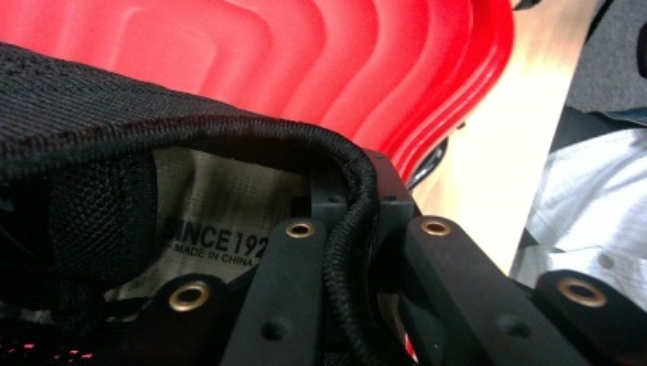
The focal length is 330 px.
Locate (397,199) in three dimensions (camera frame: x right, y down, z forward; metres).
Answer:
(0.020, 0.004, 0.086)

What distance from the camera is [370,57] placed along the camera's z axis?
0.561 feet

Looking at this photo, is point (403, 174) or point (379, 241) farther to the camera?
point (403, 174)

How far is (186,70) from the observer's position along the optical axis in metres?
0.147

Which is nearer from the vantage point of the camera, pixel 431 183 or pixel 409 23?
pixel 409 23

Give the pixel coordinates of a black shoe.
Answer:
[115, 153]

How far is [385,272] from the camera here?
0.293 feet

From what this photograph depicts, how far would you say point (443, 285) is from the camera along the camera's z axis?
6.1cm

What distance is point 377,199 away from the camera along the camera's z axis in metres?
0.087

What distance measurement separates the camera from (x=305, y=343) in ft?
0.165

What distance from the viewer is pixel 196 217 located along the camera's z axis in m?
0.140

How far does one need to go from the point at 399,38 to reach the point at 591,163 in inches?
17.29

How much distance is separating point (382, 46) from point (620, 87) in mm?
1195

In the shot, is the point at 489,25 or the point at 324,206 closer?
the point at 324,206

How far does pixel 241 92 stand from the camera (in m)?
0.155

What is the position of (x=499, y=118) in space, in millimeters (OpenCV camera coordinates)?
(247, -90, 457)

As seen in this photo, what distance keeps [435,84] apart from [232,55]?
0.342 ft

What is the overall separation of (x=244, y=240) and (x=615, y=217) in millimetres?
454
